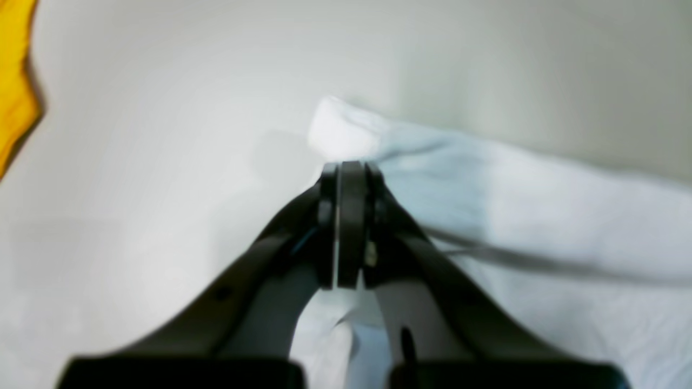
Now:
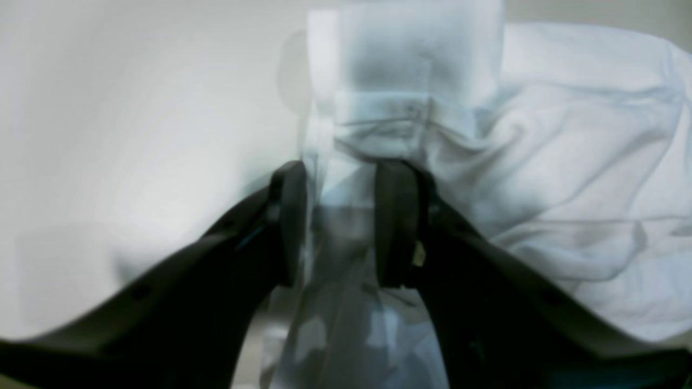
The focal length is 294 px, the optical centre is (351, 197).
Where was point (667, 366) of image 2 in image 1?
on the gripper
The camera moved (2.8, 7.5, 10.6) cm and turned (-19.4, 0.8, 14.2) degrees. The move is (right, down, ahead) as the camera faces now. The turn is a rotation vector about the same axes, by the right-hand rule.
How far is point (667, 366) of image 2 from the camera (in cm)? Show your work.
Match in image 1: it moves with the camera, so can't triangulate
Depth by eye ~ 4.1 cm
